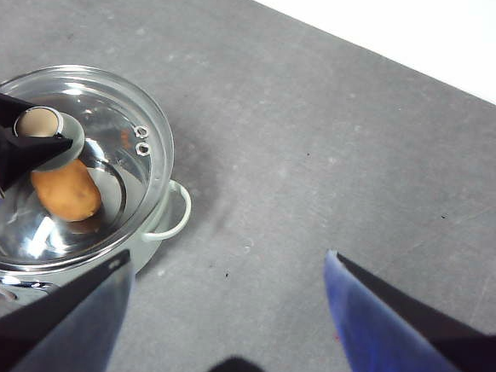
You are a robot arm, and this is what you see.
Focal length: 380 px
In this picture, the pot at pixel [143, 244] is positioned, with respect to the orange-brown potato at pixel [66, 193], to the right.
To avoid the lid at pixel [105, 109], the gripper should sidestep right.
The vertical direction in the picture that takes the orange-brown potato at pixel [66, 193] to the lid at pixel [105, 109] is up.
